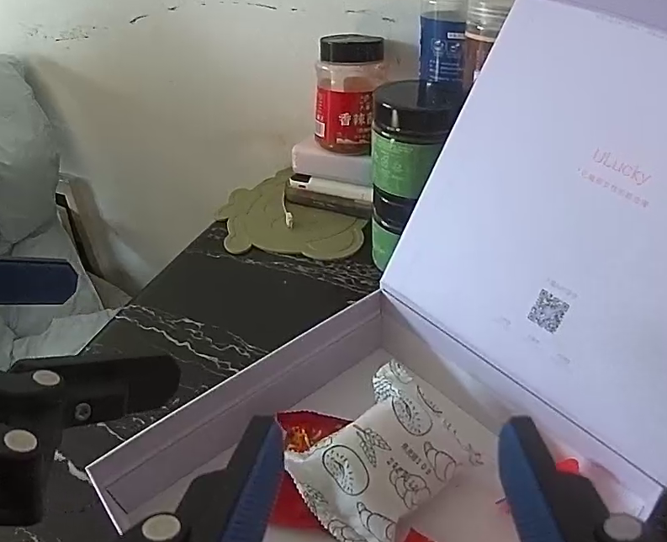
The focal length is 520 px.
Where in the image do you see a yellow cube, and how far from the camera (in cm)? I can't answer that: there isn't a yellow cube in the photo.
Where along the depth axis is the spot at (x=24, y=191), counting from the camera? around 72.6 cm
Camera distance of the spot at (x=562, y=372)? around 25.8 cm
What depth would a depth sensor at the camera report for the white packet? around 24.8 cm
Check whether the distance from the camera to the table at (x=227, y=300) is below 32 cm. no
